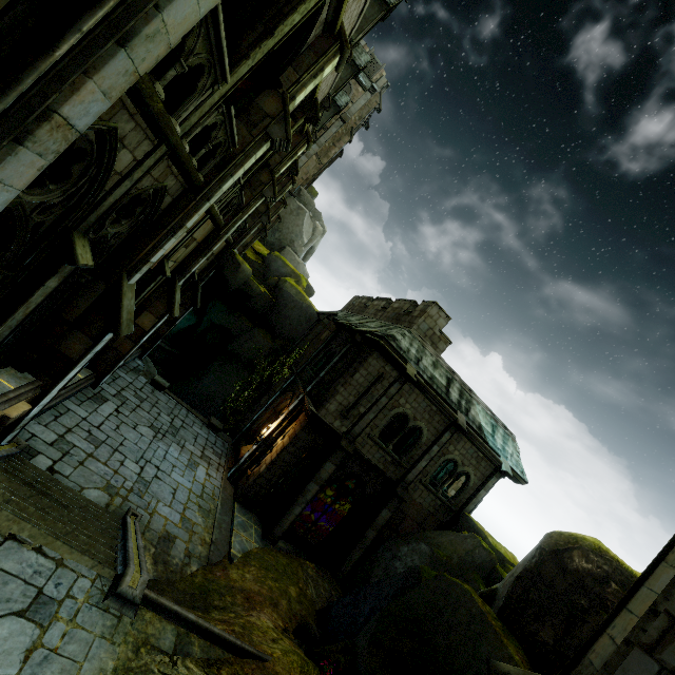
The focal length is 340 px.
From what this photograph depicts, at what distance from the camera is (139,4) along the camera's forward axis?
314cm

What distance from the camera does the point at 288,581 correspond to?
12.2 metres

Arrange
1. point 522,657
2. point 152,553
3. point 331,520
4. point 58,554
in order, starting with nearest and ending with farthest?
point 58,554
point 522,657
point 152,553
point 331,520

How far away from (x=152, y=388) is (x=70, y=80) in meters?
17.7

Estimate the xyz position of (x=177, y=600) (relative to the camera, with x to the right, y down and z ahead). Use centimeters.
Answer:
(-426, 702, 900)

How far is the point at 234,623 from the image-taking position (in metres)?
8.17

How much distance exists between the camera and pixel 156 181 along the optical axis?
23.0 ft

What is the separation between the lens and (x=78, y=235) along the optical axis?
6000 millimetres

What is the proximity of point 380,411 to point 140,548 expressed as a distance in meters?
10.1

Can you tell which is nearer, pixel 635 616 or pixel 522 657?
pixel 635 616

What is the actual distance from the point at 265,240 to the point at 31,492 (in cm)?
2971

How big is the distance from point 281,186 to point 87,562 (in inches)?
770

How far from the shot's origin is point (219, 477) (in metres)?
16.1

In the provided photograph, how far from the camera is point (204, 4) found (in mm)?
3580

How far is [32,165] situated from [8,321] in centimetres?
379

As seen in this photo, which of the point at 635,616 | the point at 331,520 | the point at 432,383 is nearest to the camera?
the point at 635,616

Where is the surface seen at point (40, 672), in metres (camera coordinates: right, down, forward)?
(-3.98, 4.49, 4.52)

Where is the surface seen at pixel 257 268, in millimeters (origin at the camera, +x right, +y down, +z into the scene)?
(-6610, -5734, 28016)

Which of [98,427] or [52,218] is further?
[98,427]

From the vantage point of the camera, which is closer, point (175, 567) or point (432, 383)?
point (175, 567)

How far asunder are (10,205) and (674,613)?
844cm

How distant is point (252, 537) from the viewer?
45.0 ft

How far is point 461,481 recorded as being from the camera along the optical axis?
30.5 metres
